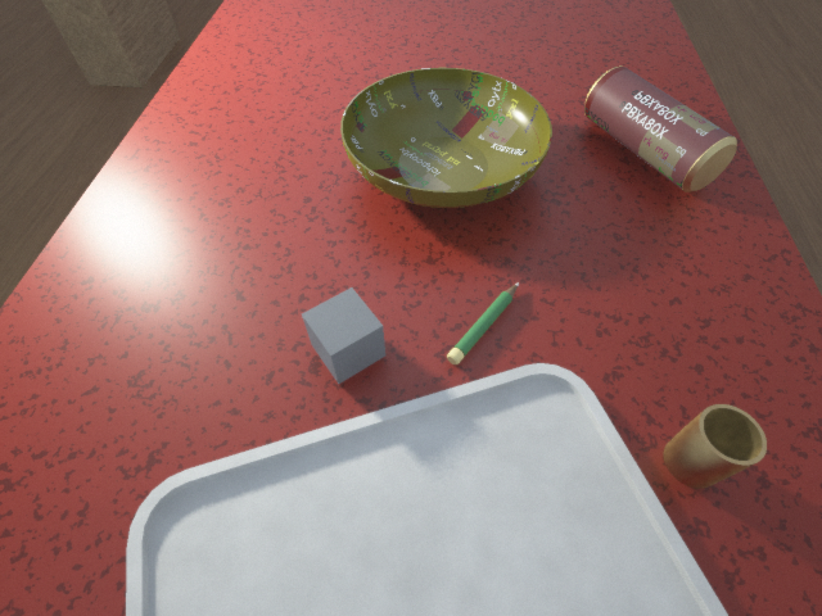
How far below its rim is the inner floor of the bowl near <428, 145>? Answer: around 1.7 inches
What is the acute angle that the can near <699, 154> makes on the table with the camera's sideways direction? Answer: around 61°
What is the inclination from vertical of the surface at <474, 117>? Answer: around 61°
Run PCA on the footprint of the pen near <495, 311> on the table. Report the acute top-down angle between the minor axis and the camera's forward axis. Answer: around 51°
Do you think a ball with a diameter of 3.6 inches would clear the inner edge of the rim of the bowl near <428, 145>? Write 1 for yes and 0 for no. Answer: 1
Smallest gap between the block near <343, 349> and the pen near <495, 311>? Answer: around 1.6 inches
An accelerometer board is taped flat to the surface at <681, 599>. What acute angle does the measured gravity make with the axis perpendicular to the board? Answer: around 0°
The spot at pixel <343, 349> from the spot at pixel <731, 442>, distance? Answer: around 8.9 inches
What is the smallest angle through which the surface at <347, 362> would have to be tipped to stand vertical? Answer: around 0°
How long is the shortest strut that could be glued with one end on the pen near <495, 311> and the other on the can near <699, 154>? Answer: around 7.0 inches
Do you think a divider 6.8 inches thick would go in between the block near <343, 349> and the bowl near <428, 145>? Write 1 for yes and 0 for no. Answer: 0
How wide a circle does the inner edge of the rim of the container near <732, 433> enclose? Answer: around 1.1 inches
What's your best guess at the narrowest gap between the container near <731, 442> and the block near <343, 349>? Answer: around 7.2 inches
